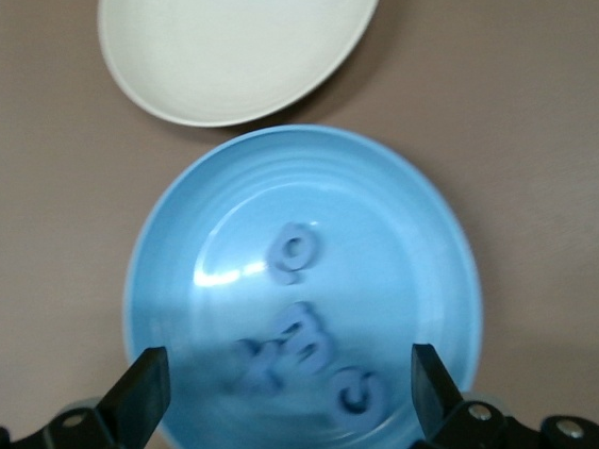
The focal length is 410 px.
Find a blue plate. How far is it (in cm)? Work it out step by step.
Location: (300, 255)
Edge pixels: (127, 290), (478, 290)
Span in the image = 478 - 127 = 351 px
Physical span ≈ 19.3 cm
Depth = focal length × physical span / span in the image = 410 × 19.3 / 351 = 22.5 cm
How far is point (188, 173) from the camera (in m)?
0.243
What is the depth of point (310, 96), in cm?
26.1
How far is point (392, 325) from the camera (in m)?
0.218
